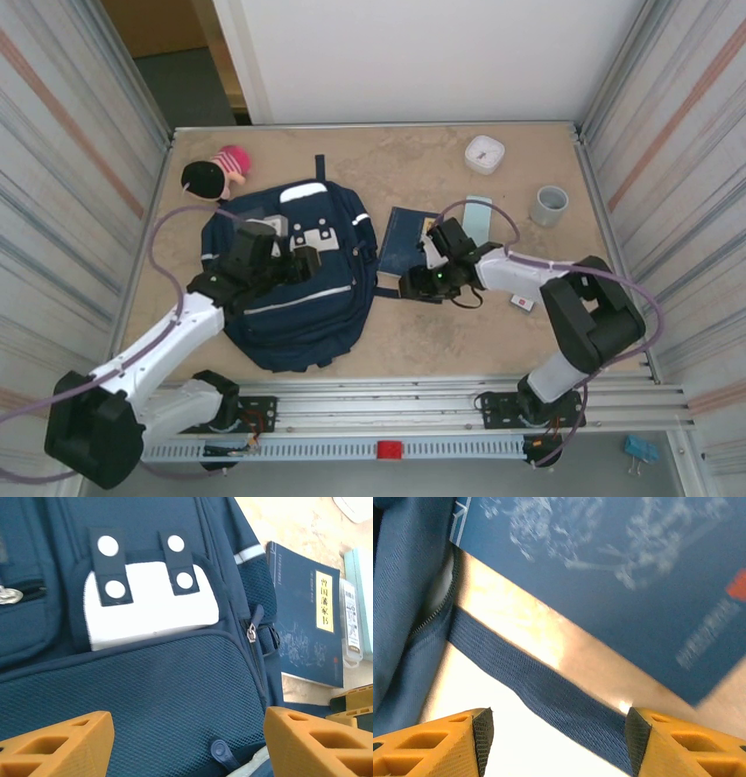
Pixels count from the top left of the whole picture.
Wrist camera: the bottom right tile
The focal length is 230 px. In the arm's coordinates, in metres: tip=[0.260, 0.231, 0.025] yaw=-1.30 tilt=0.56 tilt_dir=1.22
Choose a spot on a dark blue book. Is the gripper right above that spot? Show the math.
Dark blue book: at (618, 572)
Going straight down, the gripper lands at: (573, 705)
Offset right in the picture ≈ 0.021 m
Offset up in the picture ≈ 0.056 m
Picture right, in the arm's axes = (cos(yaw), sin(yaw)) = (cos(-1.30), sin(-1.30)) = (0.267, -0.964)
Picture up, in the arm's axes = (-sin(yaw), cos(yaw)) = (0.964, 0.267)
Move = offset right × picture right + offset up × picture up = 0.021 × (0.267, -0.964) + 0.056 × (0.964, 0.267) = (0.060, -0.005) m
New position = tip + move = (0.260, 0.231) + (0.060, -0.005) = (0.320, 0.226) m
Distance to move = √(0.060² + (-0.005)²) = 0.060 m
Lined up (within 0.02 m)? 0.060 ≥ 0.02, so no
